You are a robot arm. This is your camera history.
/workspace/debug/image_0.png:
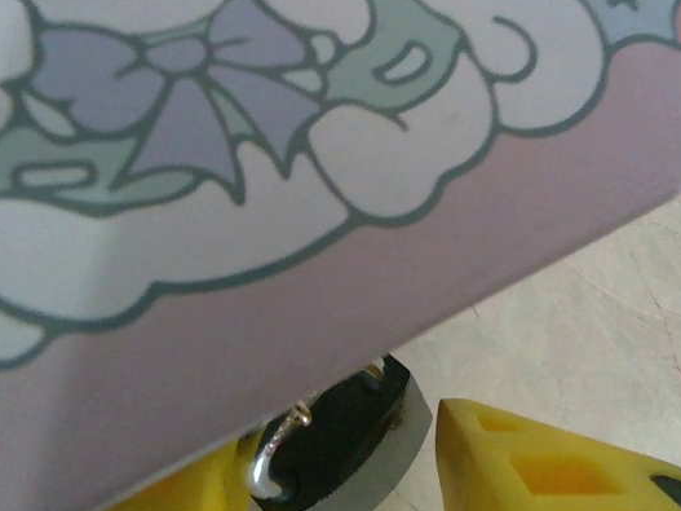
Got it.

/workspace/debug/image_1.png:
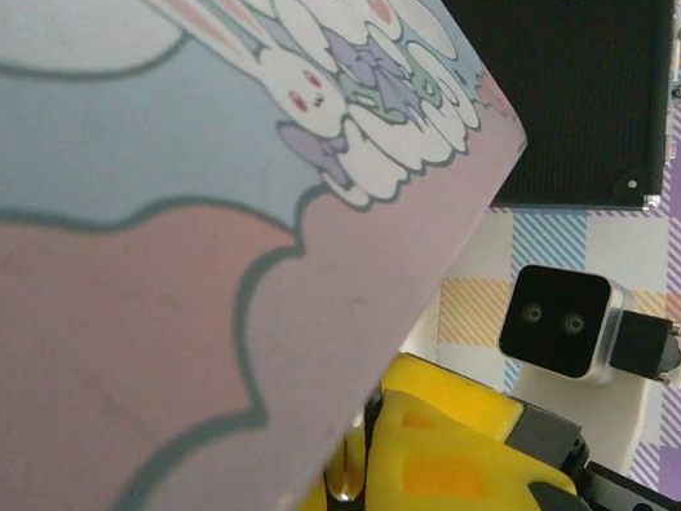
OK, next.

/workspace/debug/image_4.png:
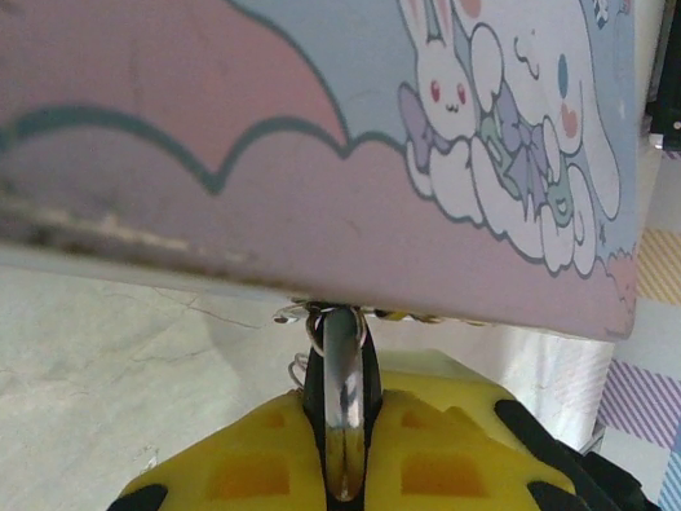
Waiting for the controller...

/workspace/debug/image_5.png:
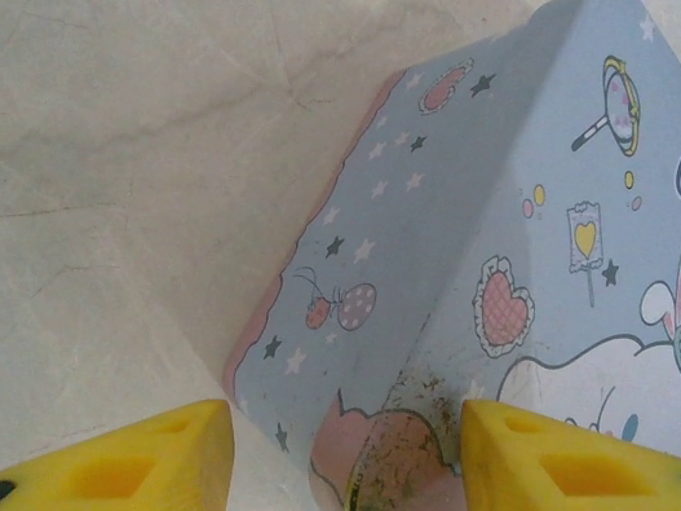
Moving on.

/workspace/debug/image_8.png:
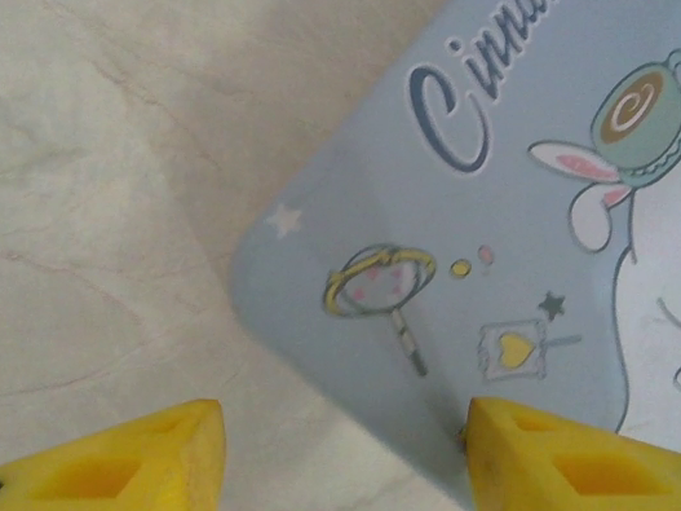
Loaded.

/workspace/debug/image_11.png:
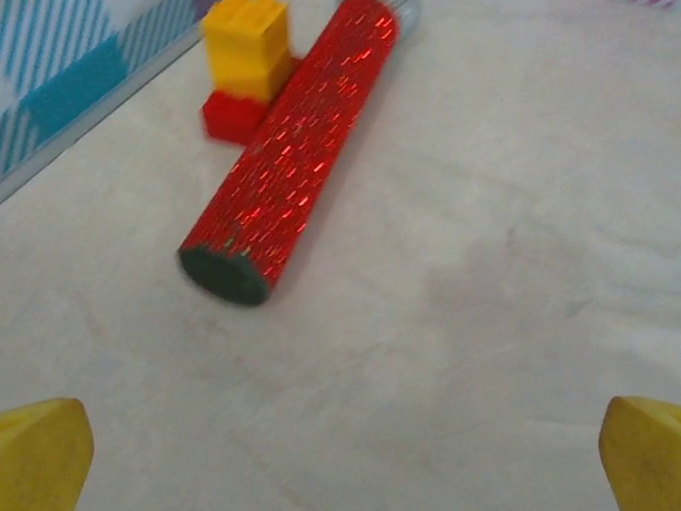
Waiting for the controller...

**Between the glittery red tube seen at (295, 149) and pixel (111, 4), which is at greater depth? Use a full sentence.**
Of the glittery red tube seen at (295, 149) and pixel (111, 4), the one farther from the camera is pixel (111, 4).

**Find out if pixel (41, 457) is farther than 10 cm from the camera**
No.

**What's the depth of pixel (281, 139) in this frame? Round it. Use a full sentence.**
The camera is separated from pixel (281, 139) by 21 cm.

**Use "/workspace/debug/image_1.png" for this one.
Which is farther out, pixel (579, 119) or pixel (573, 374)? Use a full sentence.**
Of pixel (579, 119) and pixel (573, 374), the one farther from the camera is pixel (579, 119).

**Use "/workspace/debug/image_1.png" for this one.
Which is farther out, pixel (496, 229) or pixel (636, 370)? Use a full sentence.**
For pixel (496, 229) versus pixel (636, 370), the deeper object is pixel (496, 229).

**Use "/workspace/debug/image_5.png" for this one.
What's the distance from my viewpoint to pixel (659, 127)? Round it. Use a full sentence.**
Pixel (659, 127) appears at a camera distance of 12 cm.

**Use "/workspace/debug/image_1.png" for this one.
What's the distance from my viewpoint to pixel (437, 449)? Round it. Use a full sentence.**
The picture puts pixel (437, 449) at a depth of 7 cm.

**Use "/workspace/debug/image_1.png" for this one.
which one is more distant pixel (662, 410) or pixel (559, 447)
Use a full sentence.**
Between pixel (662, 410) and pixel (559, 447), the greater distance from the camera belongs to pixel (662, 410).

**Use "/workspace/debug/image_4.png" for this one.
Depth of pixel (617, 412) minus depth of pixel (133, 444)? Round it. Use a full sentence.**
Taking pixel (133, 444) as the reference, pixel (617, 412) is farther away by 52 cm.

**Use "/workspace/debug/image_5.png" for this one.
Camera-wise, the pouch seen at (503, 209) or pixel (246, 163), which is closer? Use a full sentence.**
Comparing the pouch seen at (503, 209) and pixel (246, 163), the smaller distance from the camera belongs to the pouch seen at (503, 209).

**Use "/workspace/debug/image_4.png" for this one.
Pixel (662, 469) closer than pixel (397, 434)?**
No.

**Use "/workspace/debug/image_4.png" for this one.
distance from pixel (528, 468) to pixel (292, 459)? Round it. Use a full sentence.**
The distance separating pixel (528, 468) and pixel (292, 459) is roughly 3 cm.

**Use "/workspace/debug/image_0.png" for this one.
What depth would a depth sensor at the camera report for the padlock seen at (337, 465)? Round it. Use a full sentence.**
The camera sees the padlock seen at (337, 465) at a depth of 9 cm.

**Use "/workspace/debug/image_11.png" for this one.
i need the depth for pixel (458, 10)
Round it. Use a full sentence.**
Seen from the camera, pixel (458, 10) lies at a depth of 35 cm.

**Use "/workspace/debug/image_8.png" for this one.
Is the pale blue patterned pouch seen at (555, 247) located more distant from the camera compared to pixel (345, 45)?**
No.

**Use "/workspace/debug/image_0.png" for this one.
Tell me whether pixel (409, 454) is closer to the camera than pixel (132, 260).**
No.

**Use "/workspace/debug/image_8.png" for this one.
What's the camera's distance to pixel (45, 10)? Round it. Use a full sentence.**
Seen from the camera, pixel (45, 10) lies at a depth of 16 cm.

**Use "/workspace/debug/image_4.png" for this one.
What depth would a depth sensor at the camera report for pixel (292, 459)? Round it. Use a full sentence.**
From the lens, pixel (292, 459) is about 7 cm away.

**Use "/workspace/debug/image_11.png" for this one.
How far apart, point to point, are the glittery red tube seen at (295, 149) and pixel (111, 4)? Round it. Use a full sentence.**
The actual distance between the glittery red tube seen at (295, 149) and pixel (111, 4) is close to 23 cm.

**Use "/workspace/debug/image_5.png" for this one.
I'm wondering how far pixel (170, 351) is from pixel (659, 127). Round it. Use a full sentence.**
The Euclidean distance from pixel (659, 127) to pixel (170, 351) measures 14 cm.

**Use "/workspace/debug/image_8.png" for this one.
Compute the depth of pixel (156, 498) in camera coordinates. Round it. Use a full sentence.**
The distance between the lens and pixel (156, 498) is 6 cm.

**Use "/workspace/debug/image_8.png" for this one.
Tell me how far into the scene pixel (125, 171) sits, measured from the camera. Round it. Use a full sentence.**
Measured from the camera, pixel (125, 171) is 16 cm away.

